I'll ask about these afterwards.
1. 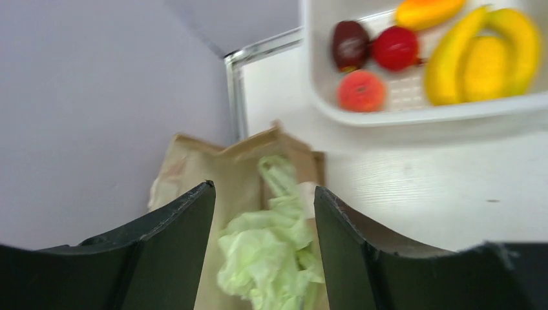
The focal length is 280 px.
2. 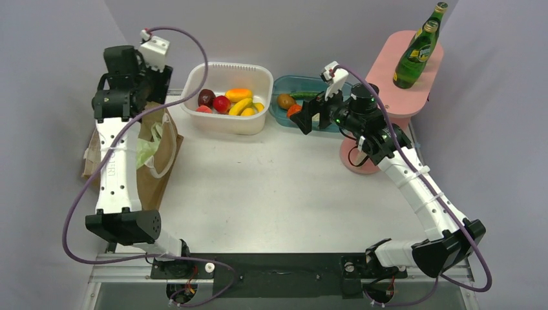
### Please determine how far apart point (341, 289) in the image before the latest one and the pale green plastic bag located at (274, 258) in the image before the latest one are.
29.8cm

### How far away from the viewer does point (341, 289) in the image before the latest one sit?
9.0cm

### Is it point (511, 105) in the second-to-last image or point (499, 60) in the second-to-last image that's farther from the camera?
Point (499, 60) in the second-to-last image

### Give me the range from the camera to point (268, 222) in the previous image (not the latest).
42.1cm

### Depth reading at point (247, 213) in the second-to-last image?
43.2cm

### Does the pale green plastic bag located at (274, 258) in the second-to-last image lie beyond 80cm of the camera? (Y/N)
N

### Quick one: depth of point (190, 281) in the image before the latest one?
11.2cm

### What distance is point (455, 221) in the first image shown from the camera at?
42.9cm

